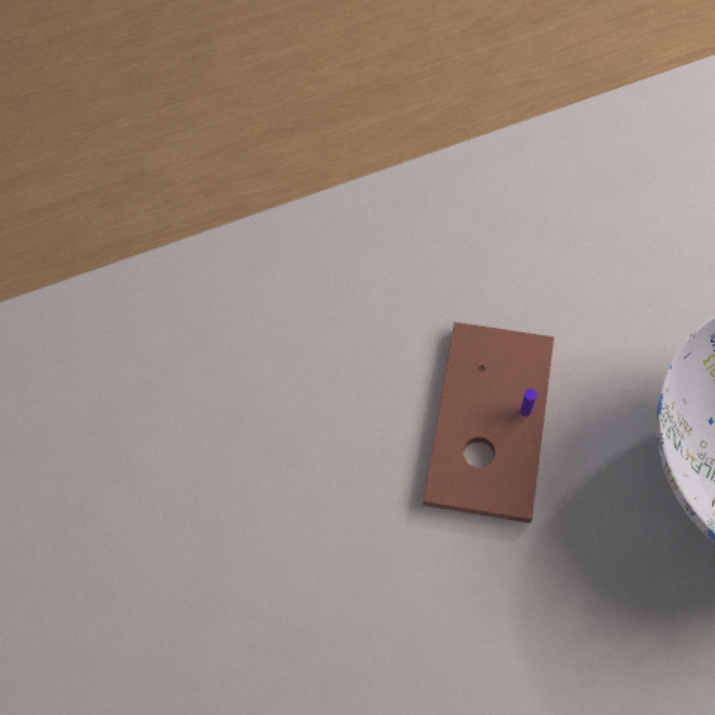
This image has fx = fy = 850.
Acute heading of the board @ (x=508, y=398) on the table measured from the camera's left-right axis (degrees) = 79°
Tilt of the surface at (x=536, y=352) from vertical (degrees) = 90°
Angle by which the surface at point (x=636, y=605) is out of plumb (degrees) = 90°
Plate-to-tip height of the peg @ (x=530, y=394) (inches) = 1.8 in
